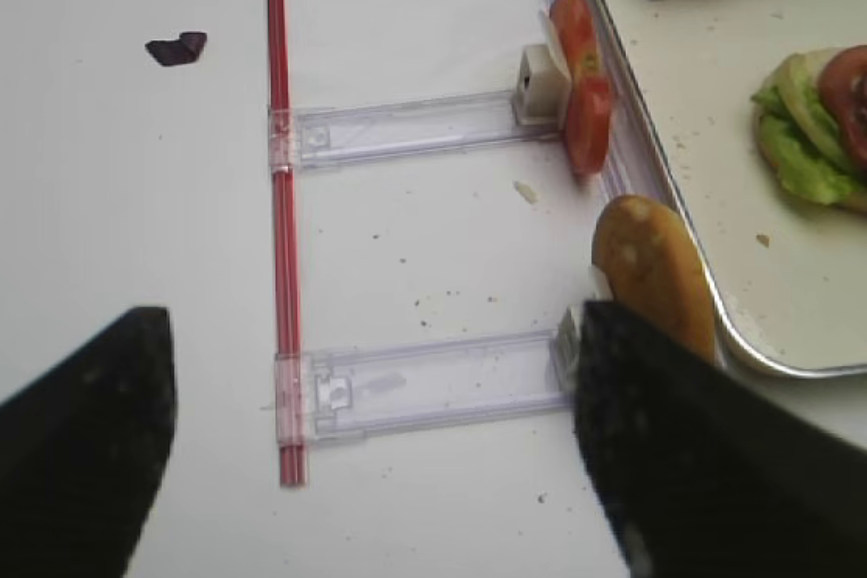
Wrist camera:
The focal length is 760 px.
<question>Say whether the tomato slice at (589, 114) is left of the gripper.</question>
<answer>no</answer>
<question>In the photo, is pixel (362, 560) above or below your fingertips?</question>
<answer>below</answer>
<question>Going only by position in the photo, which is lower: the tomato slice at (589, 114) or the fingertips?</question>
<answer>the fingertips</answer>
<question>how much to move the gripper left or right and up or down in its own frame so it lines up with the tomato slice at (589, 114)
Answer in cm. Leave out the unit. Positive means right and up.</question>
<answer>[10.0, -2.8]</answer>
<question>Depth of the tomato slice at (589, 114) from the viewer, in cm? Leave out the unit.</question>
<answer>34.5</answer>
